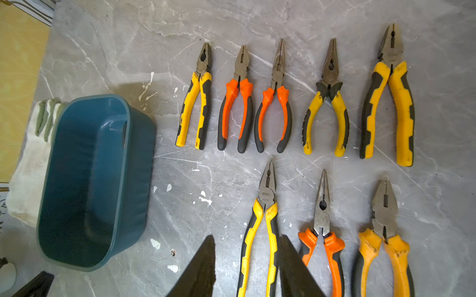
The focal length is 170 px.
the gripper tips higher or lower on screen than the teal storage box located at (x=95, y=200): lower
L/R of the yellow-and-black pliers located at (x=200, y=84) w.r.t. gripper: left
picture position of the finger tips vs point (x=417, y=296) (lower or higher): higher
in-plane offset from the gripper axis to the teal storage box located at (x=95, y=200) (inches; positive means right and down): (-11.4, 5.5)
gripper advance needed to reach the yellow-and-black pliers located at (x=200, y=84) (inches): 9.4
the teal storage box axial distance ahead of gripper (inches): 7.2
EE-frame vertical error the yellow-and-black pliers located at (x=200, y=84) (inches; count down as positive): -2.1
